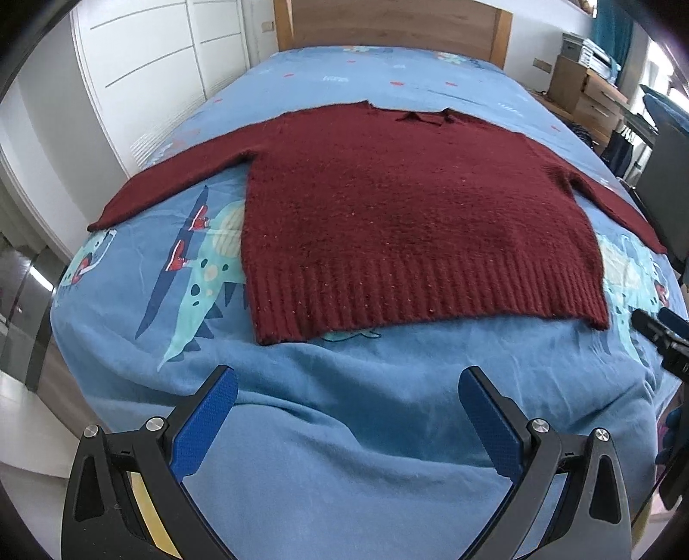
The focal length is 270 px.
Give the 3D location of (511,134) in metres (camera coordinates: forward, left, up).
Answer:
(0.387, -0.332, 0.310)

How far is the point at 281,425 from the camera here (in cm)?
18.4

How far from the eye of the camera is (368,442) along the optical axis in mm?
183

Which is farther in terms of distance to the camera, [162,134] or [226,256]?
[162,134]

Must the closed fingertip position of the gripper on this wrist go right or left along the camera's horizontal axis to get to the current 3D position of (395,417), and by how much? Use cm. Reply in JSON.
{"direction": "right", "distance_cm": 3.9}

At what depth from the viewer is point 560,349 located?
0.208 m

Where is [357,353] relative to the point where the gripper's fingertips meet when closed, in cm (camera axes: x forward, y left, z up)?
(8.5, -0.9, -1.9)

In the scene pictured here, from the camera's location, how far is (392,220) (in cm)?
27.8

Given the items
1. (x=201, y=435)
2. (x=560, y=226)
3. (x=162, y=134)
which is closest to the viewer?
(x=201, y=435)

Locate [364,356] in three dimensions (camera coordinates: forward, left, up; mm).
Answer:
(214, -14, -56)

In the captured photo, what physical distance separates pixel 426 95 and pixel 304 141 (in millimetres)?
430

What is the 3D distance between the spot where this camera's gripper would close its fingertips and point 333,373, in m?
0.080

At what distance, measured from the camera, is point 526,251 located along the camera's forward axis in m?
0.250

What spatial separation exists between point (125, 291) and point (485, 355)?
427mm

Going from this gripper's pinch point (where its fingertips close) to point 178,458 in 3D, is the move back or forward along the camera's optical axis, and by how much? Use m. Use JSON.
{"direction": "back", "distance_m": 0.076}

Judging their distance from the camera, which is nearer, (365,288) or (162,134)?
(365,288)

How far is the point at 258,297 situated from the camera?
0.227m

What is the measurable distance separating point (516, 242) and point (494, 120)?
0.470m

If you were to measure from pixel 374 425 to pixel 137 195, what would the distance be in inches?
21.26

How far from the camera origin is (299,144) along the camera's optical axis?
14.12 inches

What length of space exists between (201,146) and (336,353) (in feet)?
1.583

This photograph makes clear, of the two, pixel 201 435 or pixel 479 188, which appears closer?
pixel 201 435

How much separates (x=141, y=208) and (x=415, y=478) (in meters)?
0.539

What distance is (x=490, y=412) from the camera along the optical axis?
0.251 ft

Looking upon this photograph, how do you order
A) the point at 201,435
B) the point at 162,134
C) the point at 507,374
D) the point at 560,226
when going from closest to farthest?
the point at 201,435, the point at 507,374, the point at 560,226, the point at 162,134

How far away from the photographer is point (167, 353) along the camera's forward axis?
0.704 feet

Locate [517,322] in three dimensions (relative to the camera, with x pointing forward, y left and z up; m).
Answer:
(0.218, -0.167, -0.033)
